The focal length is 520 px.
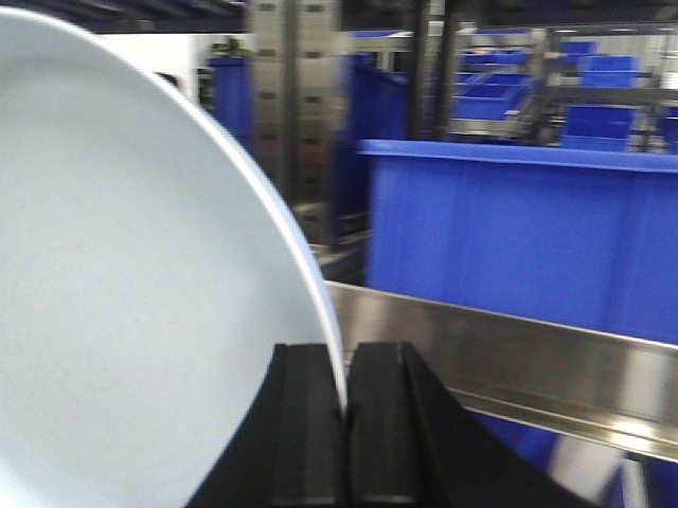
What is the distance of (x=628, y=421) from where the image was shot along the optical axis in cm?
44.9

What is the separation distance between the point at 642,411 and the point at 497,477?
46.1 cm

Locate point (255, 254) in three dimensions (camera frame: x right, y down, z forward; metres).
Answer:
(-0.020, 0.004, 0.127)

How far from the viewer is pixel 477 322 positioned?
48.9 cm

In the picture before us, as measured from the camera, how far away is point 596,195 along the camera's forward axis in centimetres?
42.9

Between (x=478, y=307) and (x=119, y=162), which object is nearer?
(x=119, y=162)

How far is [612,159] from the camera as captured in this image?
1.352 feet

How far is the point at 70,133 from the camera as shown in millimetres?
136

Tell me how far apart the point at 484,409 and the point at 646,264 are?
0.617 feet

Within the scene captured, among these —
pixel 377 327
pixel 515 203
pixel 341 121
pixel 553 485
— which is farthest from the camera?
pixel 341 121

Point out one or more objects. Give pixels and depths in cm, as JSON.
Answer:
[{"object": "plate", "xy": [118, 316], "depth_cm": 14.8}]

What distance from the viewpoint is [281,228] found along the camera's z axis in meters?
0.11

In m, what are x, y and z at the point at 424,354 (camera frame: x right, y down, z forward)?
(0.084, 0.114, 0.510)

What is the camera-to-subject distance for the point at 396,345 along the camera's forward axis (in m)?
0.11

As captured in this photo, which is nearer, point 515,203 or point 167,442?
point 167,442

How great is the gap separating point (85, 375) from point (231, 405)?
48 mm

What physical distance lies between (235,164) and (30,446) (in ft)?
0.39

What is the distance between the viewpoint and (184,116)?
0.12m
